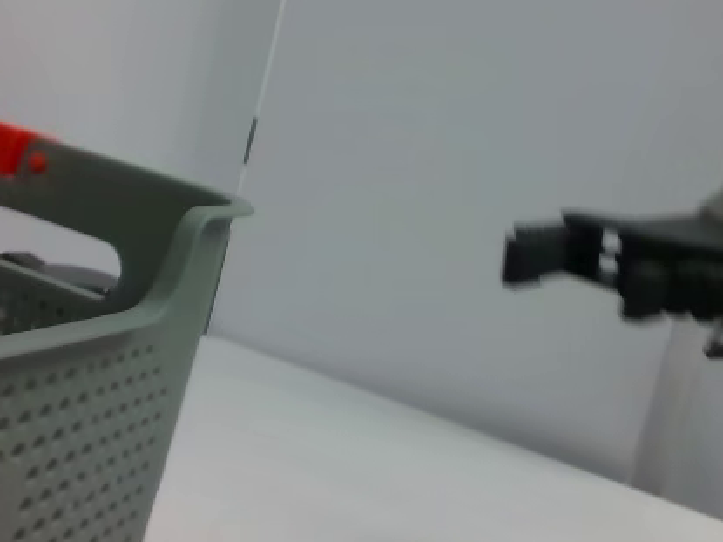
Operator: Next: depth of the surface at (283,199) minus depth of the surface at (532,483).
[A] 160 millimeters
[B] 93 millimeters
Robot: A
Operator: camera distance: the surface at (74,121) less than the surface at (330,338)?
[A] No
[B] Yes
Robot: B
Operator: From the camera's point of view, is the surface at (457,274) more than 1500 millimeters away?
[A] No
[B] Yes
Robot: A
